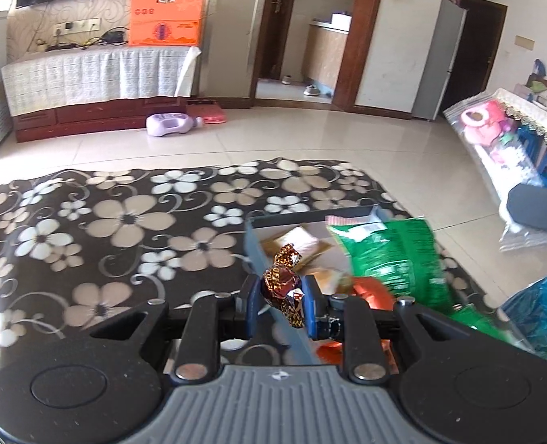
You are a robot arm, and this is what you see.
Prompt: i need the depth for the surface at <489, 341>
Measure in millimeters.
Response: 61

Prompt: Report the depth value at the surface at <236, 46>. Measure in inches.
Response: 72.4

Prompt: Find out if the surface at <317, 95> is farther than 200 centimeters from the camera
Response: yes

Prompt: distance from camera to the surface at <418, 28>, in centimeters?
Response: 219.6

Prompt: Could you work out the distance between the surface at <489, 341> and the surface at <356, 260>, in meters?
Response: 0.215

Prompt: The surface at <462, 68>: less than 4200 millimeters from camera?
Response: yes

